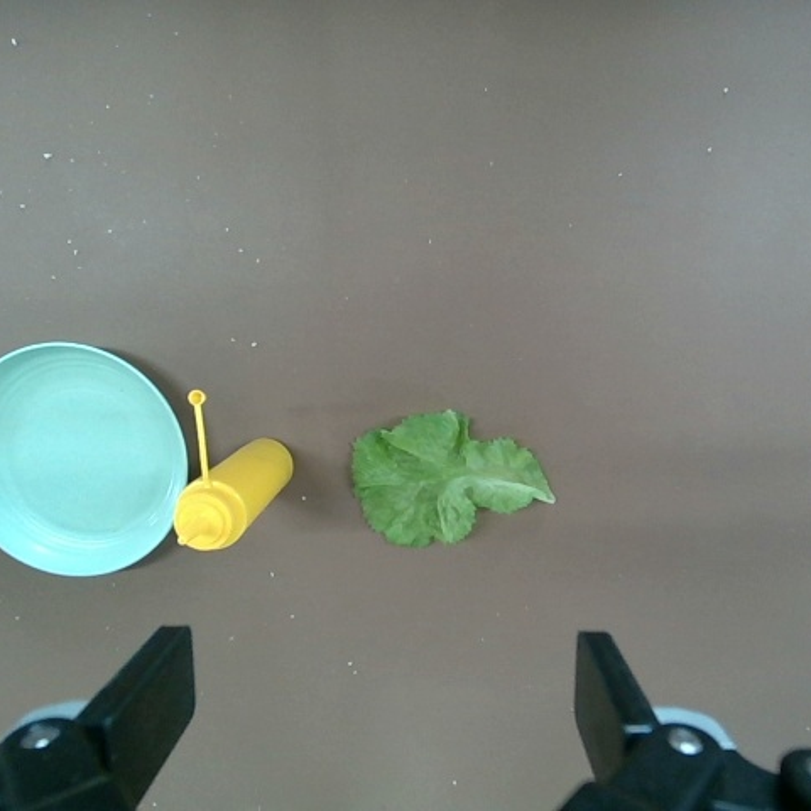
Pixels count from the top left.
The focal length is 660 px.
- lateral delta fingertips to the yellow squeeze bottle
Tell me briefly.
- 12.2 centimetres to the left or so.
- Fingertips to the leaf near (x=423, y=477), what's the distance? Tell me briefly.
- 38.5 centimetres away.
- distance from camera to the yellow squeeze bottle? Tell me briefly.
- 40.9 centimetres from the camera.
